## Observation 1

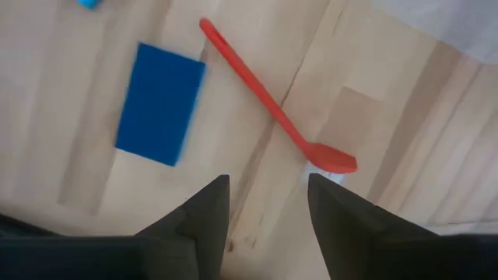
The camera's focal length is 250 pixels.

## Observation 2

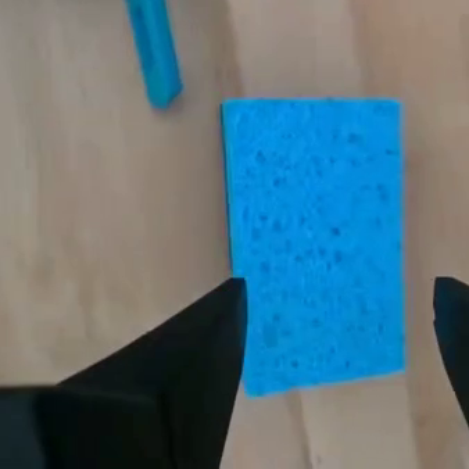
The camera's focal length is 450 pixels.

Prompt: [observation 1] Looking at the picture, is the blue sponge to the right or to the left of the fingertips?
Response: left

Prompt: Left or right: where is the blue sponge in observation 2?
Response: right

